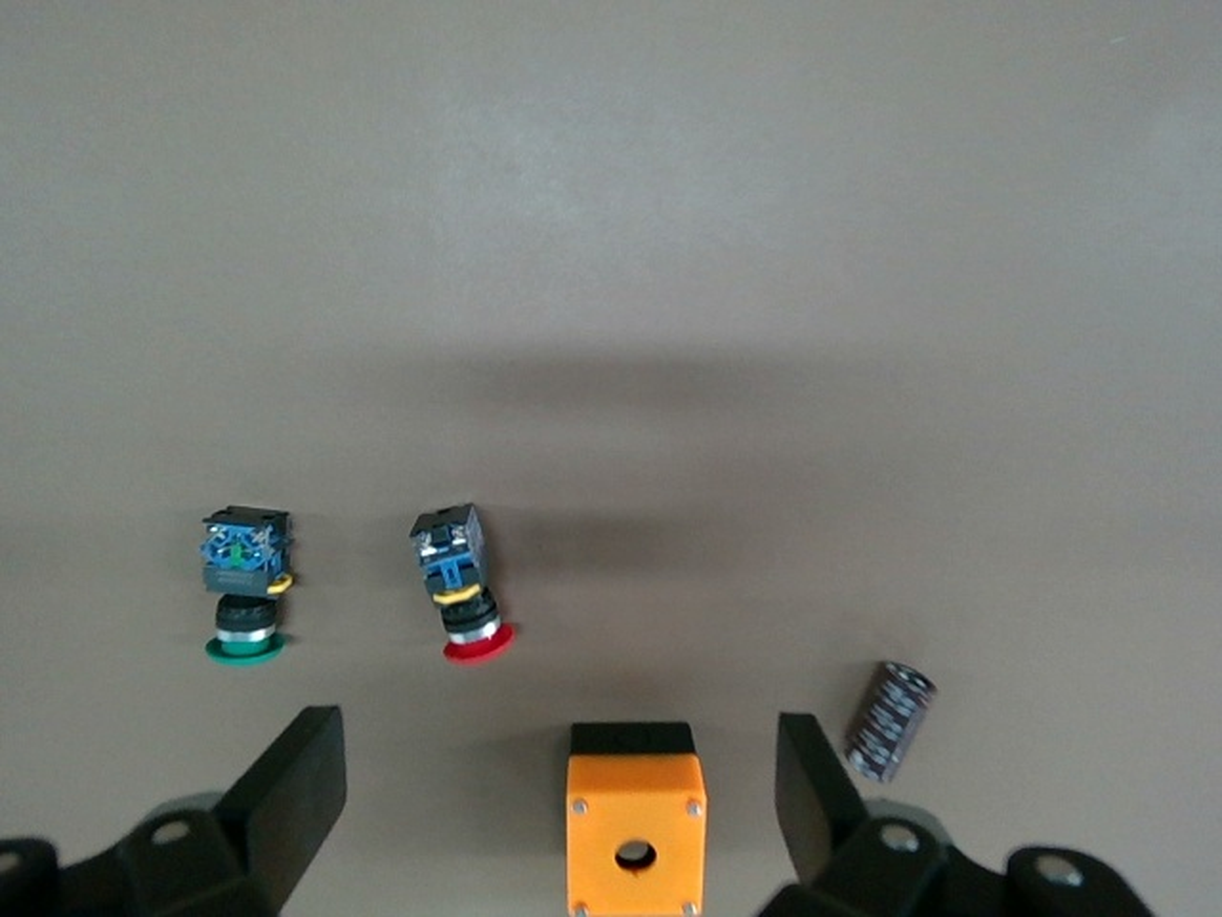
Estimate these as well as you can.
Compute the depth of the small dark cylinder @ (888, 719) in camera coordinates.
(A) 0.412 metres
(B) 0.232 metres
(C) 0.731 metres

A

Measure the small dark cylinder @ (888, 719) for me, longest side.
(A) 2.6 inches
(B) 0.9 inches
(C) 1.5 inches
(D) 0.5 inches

A

